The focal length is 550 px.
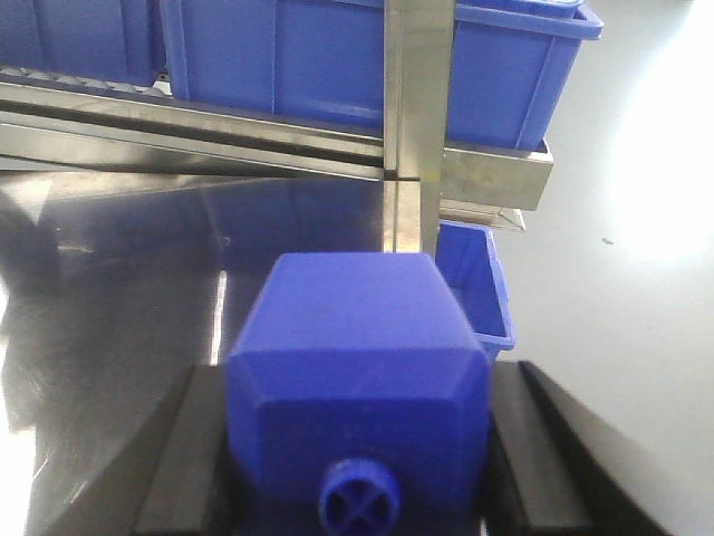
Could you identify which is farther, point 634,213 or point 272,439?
point 634,213

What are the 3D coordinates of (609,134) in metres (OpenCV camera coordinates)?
(1.176, -0.539, 2.599)

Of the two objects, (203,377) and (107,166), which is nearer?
(203,377)

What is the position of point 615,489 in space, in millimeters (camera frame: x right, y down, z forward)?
(31, 29, 68)

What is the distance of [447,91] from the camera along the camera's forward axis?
578mm

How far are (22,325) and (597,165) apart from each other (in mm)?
2356

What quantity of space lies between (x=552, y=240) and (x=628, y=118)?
1.196 m

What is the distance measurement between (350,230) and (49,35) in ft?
1.504

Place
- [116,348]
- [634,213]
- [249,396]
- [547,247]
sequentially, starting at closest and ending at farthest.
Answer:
1. [249,396]
2. [116,348]
3. [547,247]
4. [634,213]

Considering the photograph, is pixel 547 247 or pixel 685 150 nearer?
pixel 547 247

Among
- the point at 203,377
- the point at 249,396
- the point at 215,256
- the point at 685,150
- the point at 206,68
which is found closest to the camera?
the point at 249,396

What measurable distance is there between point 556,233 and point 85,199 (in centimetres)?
169.5

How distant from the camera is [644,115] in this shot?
2765 millimetres

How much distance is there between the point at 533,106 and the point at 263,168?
32.2 centimetres

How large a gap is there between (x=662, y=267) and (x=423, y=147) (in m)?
1.526

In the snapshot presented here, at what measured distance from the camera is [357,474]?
0.075m

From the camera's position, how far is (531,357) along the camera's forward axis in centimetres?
148.9

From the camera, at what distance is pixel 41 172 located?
631mm

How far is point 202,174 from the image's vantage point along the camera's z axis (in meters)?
0.641

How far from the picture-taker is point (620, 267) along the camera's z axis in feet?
5.971

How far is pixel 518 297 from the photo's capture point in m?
1.690

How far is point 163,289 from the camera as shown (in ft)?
1.532

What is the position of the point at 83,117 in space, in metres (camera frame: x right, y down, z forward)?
(-0.318, -0.154, 0.647)
